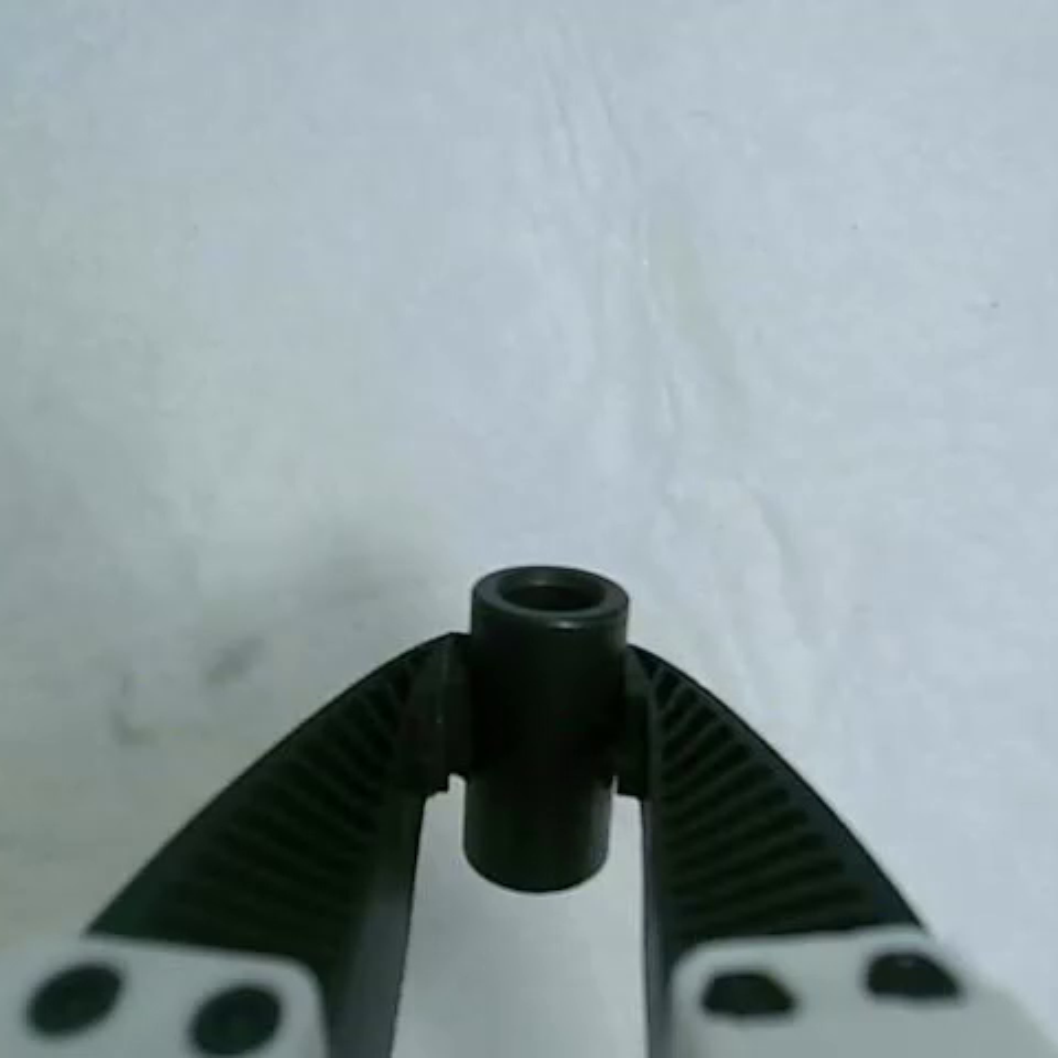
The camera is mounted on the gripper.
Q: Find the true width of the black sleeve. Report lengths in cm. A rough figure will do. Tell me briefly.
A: 2 centimetres
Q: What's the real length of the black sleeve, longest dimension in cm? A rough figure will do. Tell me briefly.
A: 4 centimetres or so.
